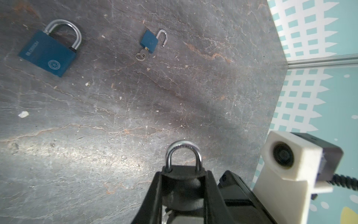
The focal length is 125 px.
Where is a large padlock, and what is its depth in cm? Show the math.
Position in the image: (47, 54)
Opposite edges: (39, 66), (70, 22)
Size in pixels = sqrt((70 - 39)**2 + (66 - 22)**2) = 54 px
Real size ~ 6.2 cm
Distance from the camera = focal length * real size / size in pixels = 125 * 6.2 / 54 = 14.4 cm
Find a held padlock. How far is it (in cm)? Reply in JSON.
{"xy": [183, 145], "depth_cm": 8.5}
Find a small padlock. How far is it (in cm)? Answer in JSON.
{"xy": [148, 41], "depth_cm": 21.2}
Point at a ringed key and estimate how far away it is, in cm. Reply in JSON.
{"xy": [143, 54], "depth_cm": 21.5}
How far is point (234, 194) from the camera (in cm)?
12.6
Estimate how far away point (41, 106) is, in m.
0.16
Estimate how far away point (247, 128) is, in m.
0.49
